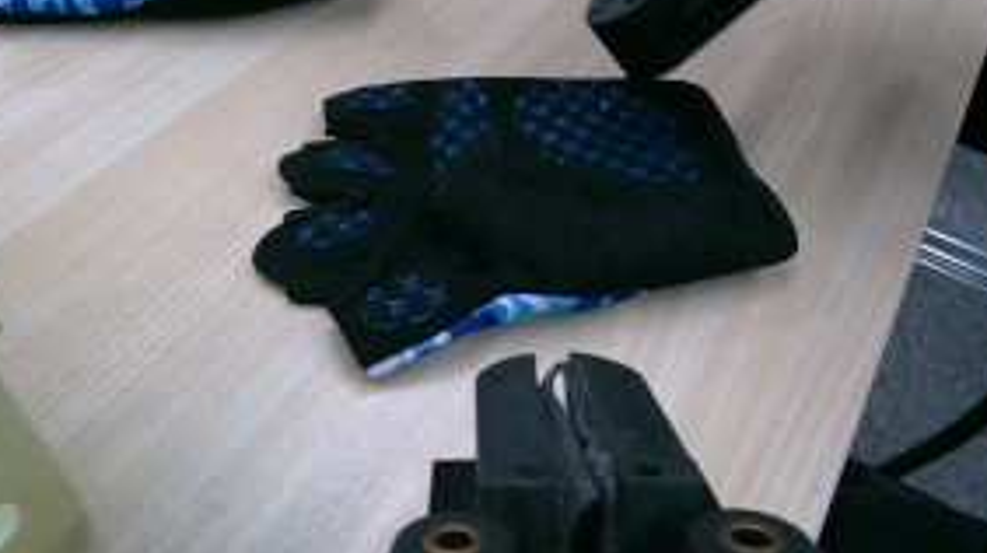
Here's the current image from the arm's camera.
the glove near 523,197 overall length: 13.0 centimeters
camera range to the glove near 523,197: 18.2 centimeters
